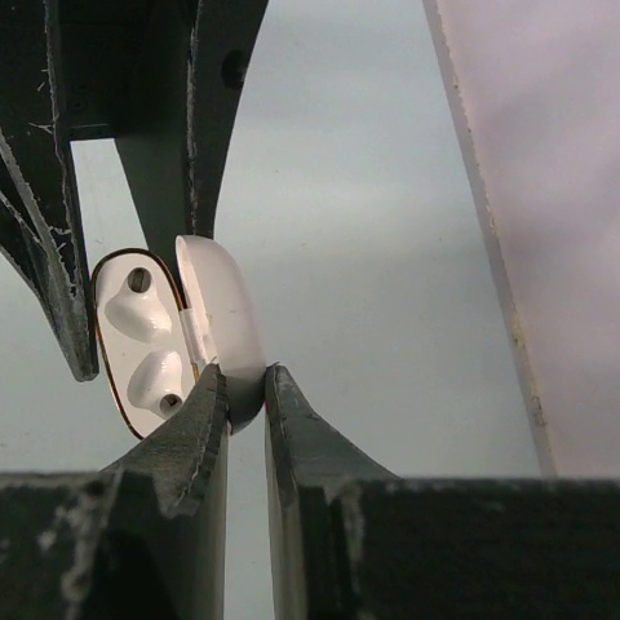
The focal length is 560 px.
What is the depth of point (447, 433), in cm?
52.5
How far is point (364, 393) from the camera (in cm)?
50.8
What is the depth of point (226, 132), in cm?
14.6
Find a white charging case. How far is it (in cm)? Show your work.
Location: (171, 332)
Endpoints: (103, 358), (256, 322)
Size in pixels = sqrt((256 - 103)^2 + (358 - 322)^2) = 157 px
Actual size ≈ 4.1 cm
Depth = focal length * actual size / size in pixels = 560 * 4.1 / 157 = 14.6 cm
